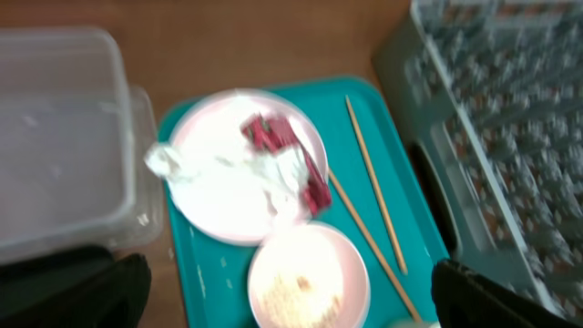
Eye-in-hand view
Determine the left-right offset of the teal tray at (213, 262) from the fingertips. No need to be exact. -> Left by 3 in
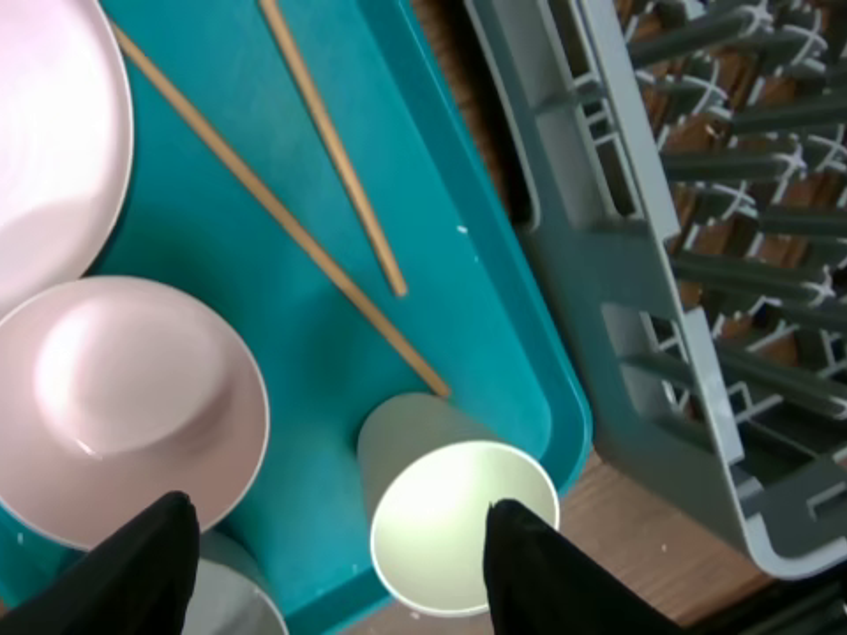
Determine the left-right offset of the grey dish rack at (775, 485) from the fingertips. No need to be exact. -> Right by 8 in
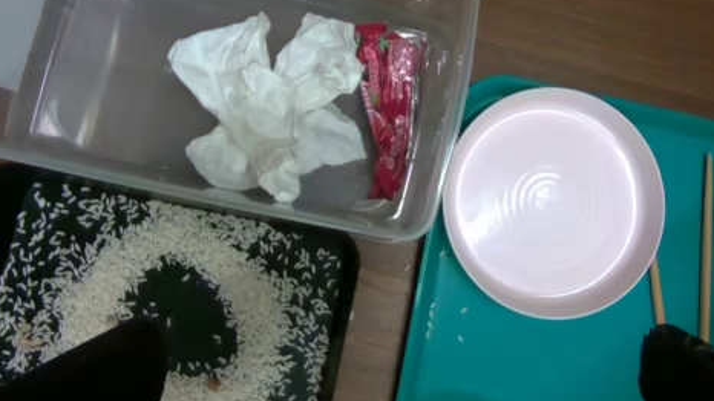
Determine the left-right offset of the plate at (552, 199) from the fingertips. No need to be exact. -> Right by 5 in
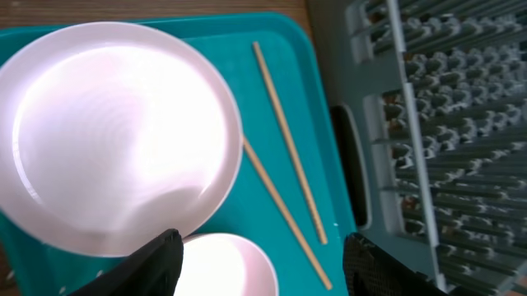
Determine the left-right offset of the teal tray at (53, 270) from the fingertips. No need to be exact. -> Left by 6 in
